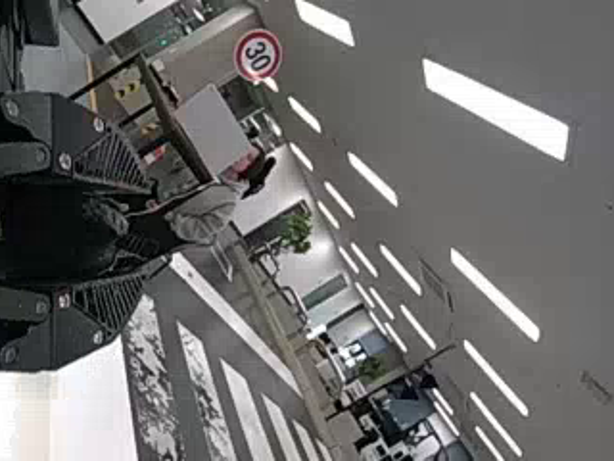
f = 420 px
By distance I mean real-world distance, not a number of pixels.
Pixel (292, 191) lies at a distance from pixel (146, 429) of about 6846 mm.
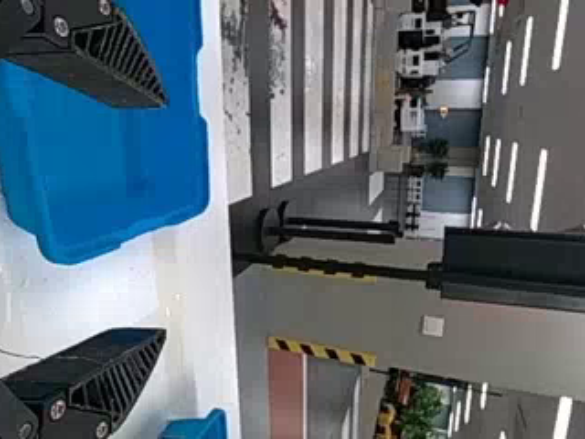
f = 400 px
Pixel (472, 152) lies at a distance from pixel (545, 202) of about 8113 mm.
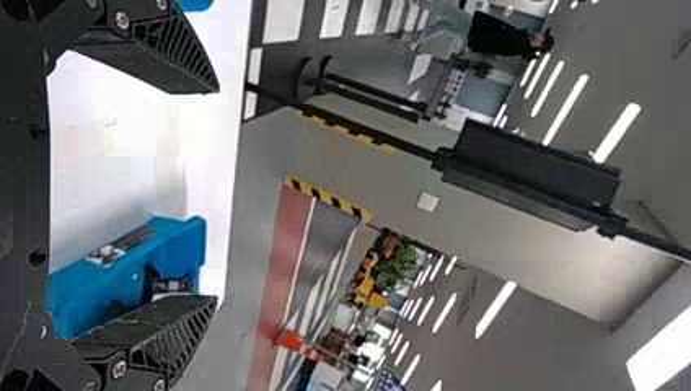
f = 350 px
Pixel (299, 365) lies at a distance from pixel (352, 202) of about 5715 mm.
